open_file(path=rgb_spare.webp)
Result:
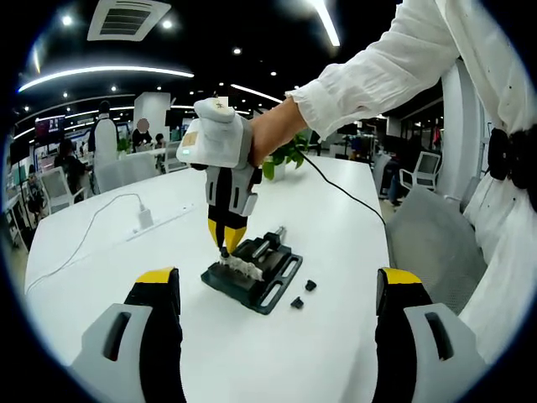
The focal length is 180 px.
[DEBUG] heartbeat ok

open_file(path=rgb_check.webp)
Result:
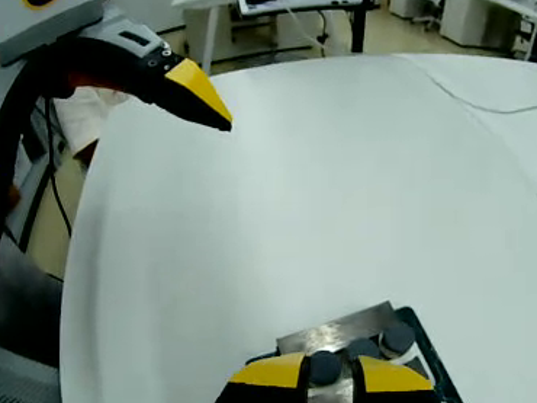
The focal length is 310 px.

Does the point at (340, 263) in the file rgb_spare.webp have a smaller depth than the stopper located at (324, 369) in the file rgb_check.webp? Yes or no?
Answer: No.
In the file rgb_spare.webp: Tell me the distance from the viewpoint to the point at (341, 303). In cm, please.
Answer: 23.0 centimetres.
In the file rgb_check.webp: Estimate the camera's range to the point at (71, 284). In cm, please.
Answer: 26.5 centimetres.
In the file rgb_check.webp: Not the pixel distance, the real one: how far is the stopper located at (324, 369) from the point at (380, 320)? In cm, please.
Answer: 5.5 centimetres.
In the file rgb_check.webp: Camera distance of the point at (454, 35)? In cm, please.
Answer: 281.7 centimetres.
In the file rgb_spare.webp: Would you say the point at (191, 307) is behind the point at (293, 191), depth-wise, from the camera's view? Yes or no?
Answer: No.
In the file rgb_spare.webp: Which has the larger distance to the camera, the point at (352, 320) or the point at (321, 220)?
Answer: The point at (321, 220).
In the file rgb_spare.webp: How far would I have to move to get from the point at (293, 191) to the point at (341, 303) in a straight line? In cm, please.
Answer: 55.4 centimetres.
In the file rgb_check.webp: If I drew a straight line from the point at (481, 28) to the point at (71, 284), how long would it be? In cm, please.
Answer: 421.5 centimetres.
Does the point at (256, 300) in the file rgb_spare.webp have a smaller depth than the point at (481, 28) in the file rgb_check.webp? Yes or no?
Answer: Yes.
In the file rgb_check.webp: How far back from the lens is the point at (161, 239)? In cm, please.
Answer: 29.4 centimetres.
